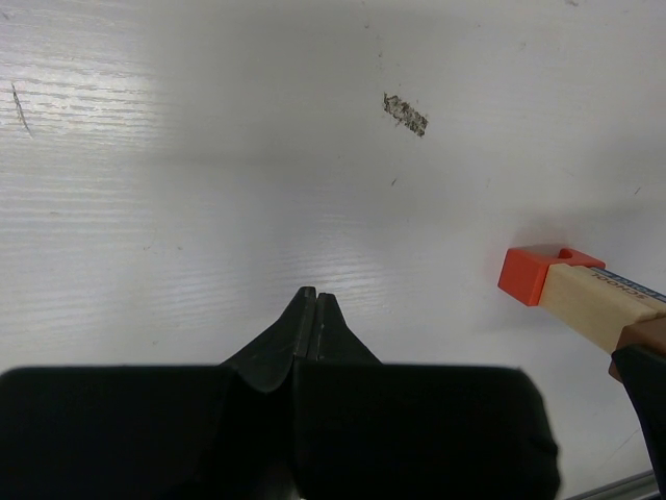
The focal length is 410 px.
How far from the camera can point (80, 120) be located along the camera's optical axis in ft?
0.559

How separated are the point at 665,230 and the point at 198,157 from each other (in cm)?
36.1

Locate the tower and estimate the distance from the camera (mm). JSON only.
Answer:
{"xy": [583, 297], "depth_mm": 233}

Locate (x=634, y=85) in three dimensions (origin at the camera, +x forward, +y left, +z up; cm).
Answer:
(26.2, -19.6, 10.9)

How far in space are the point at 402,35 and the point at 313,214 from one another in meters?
0.100

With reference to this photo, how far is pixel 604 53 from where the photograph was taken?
246 mm

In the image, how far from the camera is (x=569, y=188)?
0.276 meters

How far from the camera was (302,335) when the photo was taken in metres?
0.099

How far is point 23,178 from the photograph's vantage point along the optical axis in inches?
6.74

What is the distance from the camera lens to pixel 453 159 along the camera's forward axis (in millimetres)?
238

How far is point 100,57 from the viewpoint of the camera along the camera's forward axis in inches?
6.49

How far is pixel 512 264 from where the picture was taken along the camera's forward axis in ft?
0.902

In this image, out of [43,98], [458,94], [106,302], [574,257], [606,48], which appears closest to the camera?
[43,98]

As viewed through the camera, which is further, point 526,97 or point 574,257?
point 574,257

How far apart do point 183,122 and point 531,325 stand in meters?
0.282

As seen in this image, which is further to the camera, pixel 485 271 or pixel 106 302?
pixel 485 271

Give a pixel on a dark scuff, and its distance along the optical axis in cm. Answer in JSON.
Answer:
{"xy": [405, 114], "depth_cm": 21.8}

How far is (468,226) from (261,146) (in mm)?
140

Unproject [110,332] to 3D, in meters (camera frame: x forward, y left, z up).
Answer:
(0.208, 0.114, -0.040)
